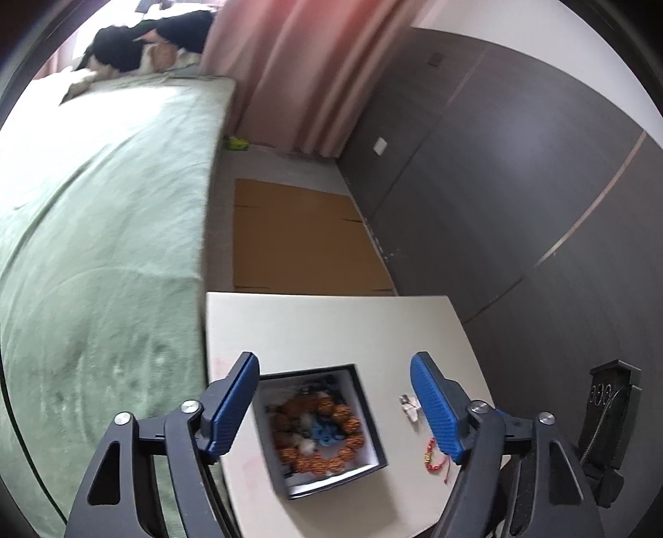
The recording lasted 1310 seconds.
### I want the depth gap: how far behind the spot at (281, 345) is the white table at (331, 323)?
48 millimeters

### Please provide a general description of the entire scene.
The photograph shows a bedroom with a bed covered in pale green fabric on the left, pink curtains at the back and dark panelling on the right. In the foreground, a white table holds an open box of beaded items, with a few small objects lying beside it. The two blue-tipped fingers of a gripper extend into view from the bottom.

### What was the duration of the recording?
1310 seconds

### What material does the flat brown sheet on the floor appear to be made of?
Cardboard

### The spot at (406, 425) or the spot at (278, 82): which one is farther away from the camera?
the spot at (278, 82)

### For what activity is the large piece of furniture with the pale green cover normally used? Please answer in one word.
Sleeping

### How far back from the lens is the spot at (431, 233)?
933 millimeters

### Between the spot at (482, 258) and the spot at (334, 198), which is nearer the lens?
the spot at (482, 258)

